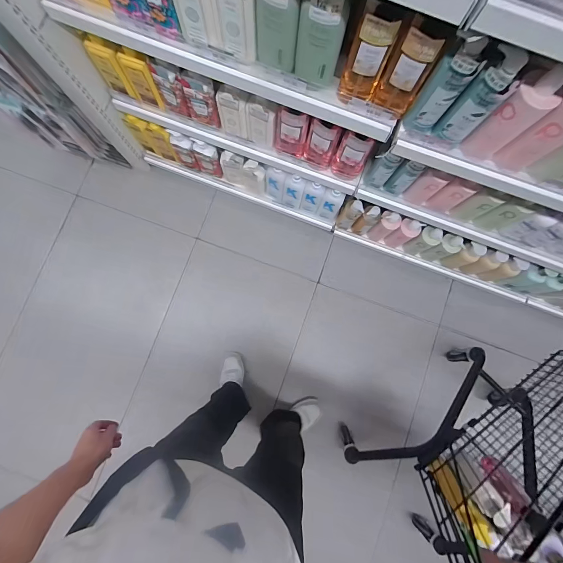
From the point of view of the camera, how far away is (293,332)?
1.404 m

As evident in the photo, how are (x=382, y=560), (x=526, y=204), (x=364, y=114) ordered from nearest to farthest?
(x=364, y=114) < (x=526, y=204) < (x=382, y=560)

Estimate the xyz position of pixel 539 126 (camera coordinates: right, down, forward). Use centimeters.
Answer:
(50.1, -30.2, 59.1)

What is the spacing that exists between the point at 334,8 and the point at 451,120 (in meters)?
0.318

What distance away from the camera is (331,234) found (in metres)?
1.423

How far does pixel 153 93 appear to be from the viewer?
96.2cm

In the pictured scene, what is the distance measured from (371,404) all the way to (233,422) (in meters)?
0.778

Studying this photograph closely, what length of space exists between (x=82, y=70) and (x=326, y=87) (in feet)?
2.472

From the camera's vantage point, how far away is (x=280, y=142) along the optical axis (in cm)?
100.4

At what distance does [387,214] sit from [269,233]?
1.890 feet

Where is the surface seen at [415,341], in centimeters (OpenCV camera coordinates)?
(66.0, 29.4, 150.2)

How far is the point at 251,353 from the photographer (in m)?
1.388

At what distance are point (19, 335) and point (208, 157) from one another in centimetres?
126.2

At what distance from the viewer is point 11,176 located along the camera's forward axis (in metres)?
1.546

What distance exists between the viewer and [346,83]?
0.685 metres

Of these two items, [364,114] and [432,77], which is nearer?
[432,77]

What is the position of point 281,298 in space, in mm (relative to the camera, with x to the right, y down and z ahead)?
(1, 80, 1393)

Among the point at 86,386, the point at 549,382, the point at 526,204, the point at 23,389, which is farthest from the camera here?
the point at 86,386

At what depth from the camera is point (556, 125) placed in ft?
1.884

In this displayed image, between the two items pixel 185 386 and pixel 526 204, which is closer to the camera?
pixel 526 204

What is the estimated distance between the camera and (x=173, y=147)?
119.5 centimetres

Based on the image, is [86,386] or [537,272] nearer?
[537,272]

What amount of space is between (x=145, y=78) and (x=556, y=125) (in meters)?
1.031
